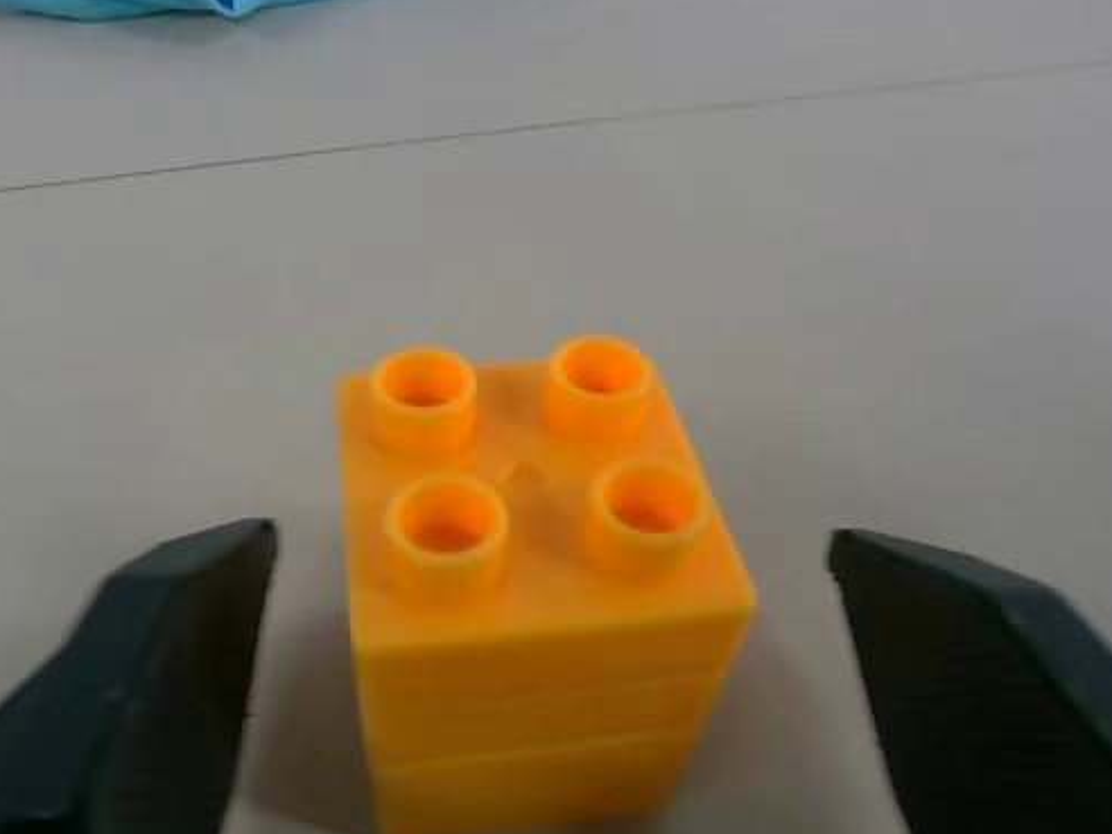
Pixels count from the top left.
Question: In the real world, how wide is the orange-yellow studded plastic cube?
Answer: Roughly 0.034 meters

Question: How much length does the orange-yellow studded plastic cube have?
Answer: Roughly 0.050 meters

